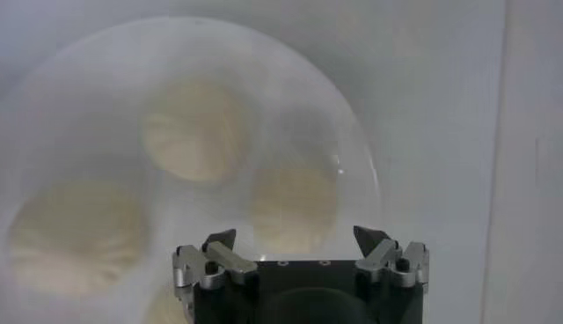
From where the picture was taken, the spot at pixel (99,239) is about 22.4 cm away.
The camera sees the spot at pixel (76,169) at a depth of 21.6 cm.
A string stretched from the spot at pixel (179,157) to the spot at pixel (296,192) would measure 10.7 cm.
